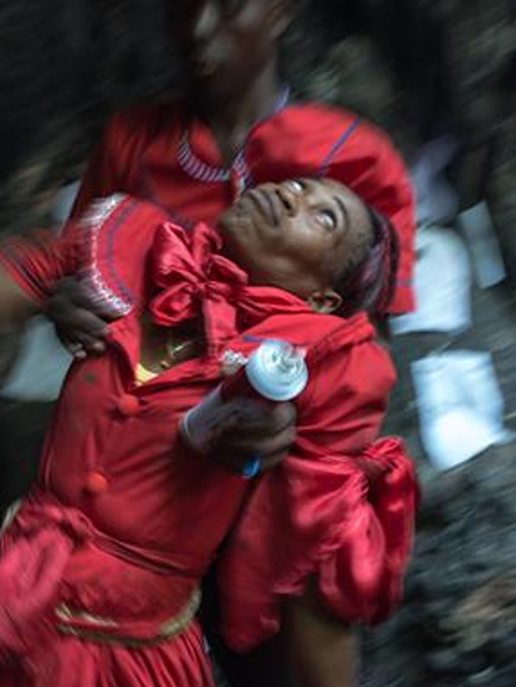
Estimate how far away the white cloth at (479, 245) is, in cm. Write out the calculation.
Endpoints: (470, 206), (494, 286)
Physical size ≈ 23.7 cm
Apparent size = √((494 - 470)² + (286 - 206)²) = 84 px
Focal length ≈ 1160 px
Distance from the camera = focal length · physical size / apparent size = 1160 · 23.7 / 84 = 327.3 cm
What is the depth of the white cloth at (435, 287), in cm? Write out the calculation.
Endpoints: (431, 227), (431, 332)
Physical size ≈ 29.1 cm
Apparent size = 332 - 227 = 105 px
Distance from the camera = focal length · physical size / apparent size = 1160 · 29.1 / 105 = 321.5 cm
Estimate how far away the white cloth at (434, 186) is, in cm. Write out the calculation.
Endpoints: (435, 139), (434, 225)
Physical size ≈ 23.5 cm
Apparent size = √((435 - 434)² + (225 - 139)²) = 86 px
Distance from the camera = focal length · physical size / apparent size = 1160 · 23.5 / 86 = 317.0 cm
